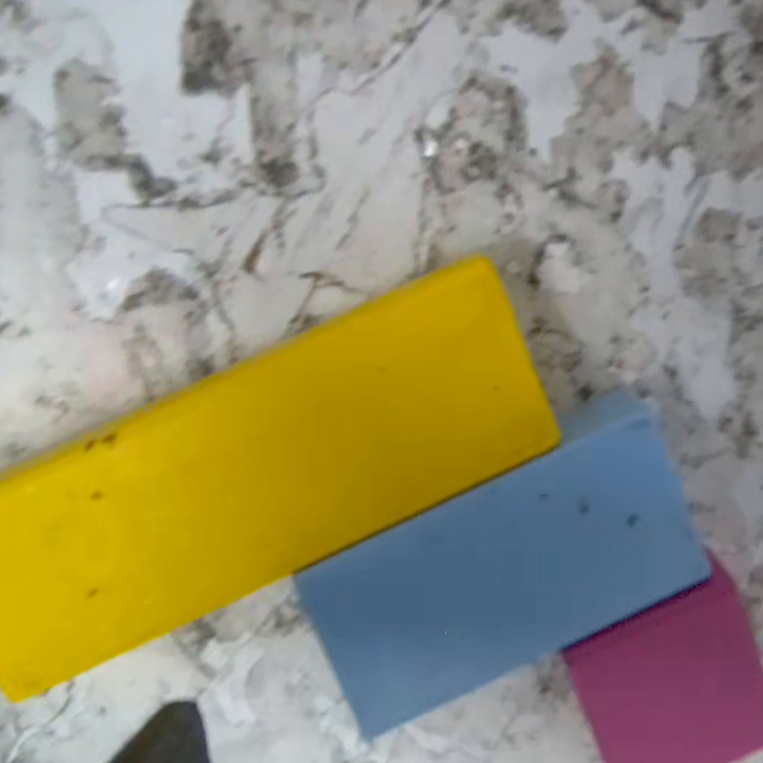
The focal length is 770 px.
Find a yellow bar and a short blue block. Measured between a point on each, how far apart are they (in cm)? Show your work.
Yellow bar: pixel (179, 508), depth: about 11.2 cm
Short blue block: pixel (535, 560), depth: about 11.9 cm
Difference across the image: about 5.4 cm
Depth difference = 11.9 - 11.2 = 0.7 cm
Straight-line distance = sqrt(difference across the image^2 + depth difference^2) = sqrt(5.4^2 + 0.7^2) = 5.4 cm
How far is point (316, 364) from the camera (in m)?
0.111
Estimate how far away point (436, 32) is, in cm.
12.1
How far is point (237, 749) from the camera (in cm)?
13.4
